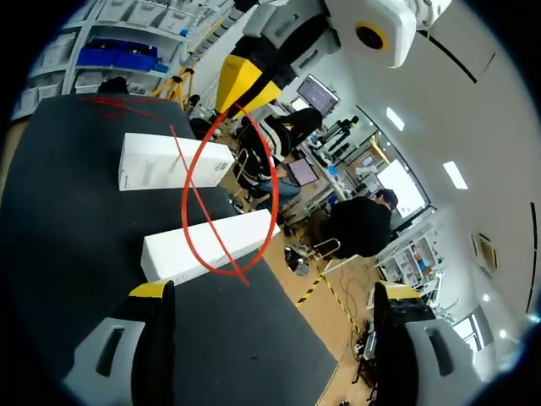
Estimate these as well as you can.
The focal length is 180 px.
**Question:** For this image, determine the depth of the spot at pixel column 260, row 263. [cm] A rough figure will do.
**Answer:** approximately 45 centimeters

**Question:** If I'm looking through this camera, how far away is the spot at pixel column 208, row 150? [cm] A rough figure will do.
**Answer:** approximately 38 centimeters

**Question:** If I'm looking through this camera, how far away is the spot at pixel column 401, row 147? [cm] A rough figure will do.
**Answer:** approximately 429 centimeters

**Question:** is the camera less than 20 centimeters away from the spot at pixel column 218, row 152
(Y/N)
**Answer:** N

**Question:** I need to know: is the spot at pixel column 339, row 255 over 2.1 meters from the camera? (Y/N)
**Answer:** N

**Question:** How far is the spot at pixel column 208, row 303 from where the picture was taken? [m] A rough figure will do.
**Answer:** approximately 0.29 meters

